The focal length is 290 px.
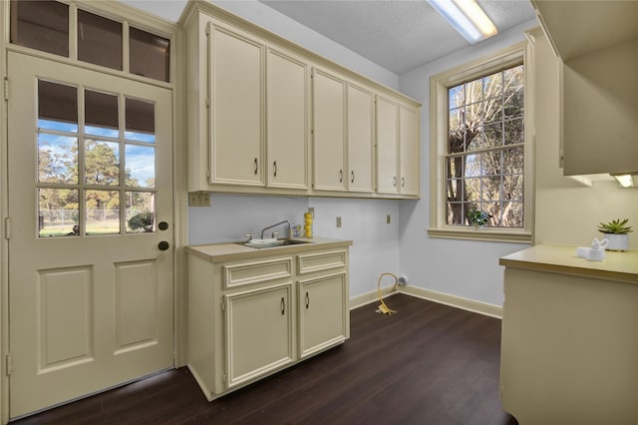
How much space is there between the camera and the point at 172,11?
7.04 feet

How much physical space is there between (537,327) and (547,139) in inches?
64.0

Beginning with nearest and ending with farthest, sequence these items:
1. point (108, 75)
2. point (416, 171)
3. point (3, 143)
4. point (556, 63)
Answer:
point (3, 143)
point (108, 75)
point (556, 63)
point (416, 171)

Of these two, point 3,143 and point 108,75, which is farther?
point 108,75

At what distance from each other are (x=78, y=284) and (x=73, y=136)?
0.93 metres

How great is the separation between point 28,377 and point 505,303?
2.74m

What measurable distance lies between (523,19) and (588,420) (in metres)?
3.37

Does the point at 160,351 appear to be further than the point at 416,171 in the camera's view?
No

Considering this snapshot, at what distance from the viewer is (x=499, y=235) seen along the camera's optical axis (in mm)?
3098

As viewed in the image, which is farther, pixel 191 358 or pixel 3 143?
pixel 191 358

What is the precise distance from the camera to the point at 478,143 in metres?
3.44

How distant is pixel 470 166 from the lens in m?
3.51

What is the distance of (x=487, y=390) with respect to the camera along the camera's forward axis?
6.15 ft

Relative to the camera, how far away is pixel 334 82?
8.87 ft

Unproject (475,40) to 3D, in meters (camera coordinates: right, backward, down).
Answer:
(1.69, -3.10, -1.86)

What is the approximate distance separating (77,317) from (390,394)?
6.67 feet

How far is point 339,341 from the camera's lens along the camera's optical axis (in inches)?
95.0

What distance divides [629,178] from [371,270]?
2.46m

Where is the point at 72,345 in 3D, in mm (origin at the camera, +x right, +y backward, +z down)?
(-1527, -1774, 824)

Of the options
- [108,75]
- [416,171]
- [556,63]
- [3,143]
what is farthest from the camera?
[416,171]

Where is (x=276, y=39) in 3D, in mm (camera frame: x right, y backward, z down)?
(-332, -2246, -1355)

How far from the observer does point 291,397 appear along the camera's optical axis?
1.82 meters

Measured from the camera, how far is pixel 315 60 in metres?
2.54
